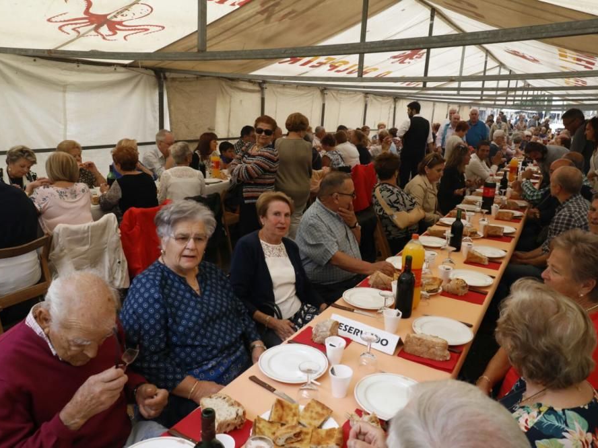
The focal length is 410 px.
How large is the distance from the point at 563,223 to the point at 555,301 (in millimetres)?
2520

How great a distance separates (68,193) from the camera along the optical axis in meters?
3.61

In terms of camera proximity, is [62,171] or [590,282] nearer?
[590,282]

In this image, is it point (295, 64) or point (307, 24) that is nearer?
point (307, 24)

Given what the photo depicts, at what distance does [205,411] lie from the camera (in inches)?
32.8

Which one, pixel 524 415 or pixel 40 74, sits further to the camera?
pixel 40 74

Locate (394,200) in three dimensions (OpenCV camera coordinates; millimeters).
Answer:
(940, -234, 3968)

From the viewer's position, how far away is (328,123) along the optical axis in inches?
502

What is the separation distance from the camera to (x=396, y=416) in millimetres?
817

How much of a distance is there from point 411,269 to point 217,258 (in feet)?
11.6

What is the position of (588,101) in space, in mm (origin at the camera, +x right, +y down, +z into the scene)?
(9920, -4192, 13747)

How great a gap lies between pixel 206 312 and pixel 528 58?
7.79 meters

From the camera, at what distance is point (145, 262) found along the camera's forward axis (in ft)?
12.5

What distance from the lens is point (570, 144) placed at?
7.32 m

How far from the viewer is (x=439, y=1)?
186 inches

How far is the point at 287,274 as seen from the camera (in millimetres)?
2571

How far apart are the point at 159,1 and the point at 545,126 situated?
17.8 meters

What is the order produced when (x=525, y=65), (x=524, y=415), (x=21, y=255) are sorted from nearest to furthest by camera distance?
(x=524, y=415)
(x=21, y=255)
(x=525, y=65)

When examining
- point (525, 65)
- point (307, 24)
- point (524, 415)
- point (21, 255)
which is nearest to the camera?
point (524, 415)

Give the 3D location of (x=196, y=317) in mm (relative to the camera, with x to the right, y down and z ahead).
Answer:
(-474, 432, 1901)

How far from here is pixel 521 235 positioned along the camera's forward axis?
4810 millimetres

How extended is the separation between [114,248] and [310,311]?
1.95 meters

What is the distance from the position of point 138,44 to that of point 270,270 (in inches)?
157
